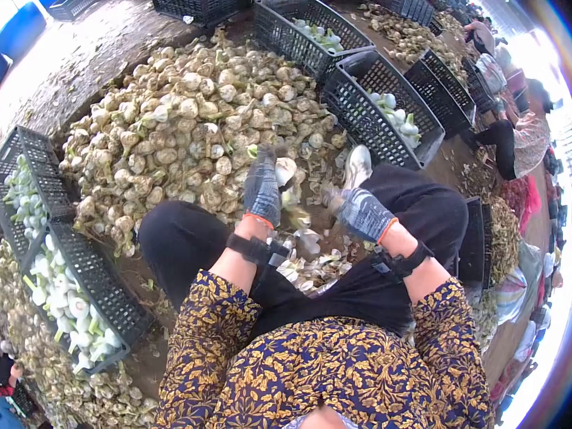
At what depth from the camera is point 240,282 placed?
0.30 m

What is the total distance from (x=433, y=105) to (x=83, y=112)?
1.69m

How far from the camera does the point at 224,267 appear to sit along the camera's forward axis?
11.76 inches

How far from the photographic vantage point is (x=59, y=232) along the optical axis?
0.37m

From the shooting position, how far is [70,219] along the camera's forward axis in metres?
0.46

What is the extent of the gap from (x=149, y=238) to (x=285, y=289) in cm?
27.9

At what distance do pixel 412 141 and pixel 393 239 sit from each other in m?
0.69

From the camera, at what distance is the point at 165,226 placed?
0.30m

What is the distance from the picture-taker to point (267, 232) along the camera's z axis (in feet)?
1.10

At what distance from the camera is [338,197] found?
31.4 centimetres

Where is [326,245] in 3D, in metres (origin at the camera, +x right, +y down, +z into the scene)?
(0.142, 0.107, 0.758)

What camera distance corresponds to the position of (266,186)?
1.041 feet

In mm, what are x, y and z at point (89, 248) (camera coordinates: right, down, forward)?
(-639, 116, 499)

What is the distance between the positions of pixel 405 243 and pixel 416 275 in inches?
2.12

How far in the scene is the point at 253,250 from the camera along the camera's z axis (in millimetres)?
314

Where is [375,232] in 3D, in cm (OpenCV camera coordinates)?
(12.6, 2.5, 29.1)
